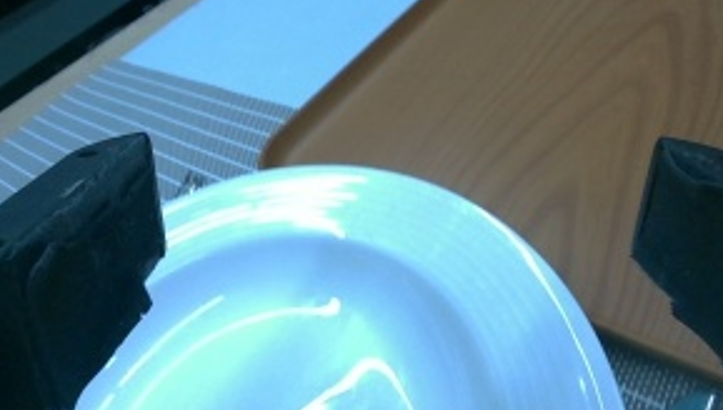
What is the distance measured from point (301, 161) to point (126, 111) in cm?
16.3

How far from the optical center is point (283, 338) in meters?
0.196

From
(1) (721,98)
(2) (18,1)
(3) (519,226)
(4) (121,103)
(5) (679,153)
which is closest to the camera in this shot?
(5) (679,153)

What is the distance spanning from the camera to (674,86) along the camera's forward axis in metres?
0.242

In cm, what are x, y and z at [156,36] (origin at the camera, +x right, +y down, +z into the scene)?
(-16.8, -13.9, 43.6)

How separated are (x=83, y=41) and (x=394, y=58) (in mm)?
1716

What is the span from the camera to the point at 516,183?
224 mm

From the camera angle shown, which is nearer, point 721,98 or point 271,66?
point 721,98

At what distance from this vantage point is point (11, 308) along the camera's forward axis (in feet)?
0.207

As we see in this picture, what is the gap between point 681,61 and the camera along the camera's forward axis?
0.827 feet

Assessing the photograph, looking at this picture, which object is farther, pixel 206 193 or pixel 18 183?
pixel 18 183

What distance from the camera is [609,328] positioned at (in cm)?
16.9

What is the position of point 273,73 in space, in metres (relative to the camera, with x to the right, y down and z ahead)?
(-0.057, -0.085, 0.347)

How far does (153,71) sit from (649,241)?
0.375 metres

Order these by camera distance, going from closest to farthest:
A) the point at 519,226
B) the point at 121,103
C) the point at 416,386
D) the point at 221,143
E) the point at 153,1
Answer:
the point at 416,386
the point at 519,226
the point at 221,143
the point at 121,103
the point at 153,1

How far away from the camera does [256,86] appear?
13.39 inches

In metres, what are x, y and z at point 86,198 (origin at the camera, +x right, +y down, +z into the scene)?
(-0.038, -0.001, 0.074)

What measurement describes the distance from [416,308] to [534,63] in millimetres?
163

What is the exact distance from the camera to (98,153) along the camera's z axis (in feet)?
0.280

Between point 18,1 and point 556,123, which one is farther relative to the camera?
point 18,1

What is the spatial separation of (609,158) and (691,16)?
11.8 cm

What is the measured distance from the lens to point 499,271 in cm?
16.5

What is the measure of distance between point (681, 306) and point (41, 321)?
0.296ft
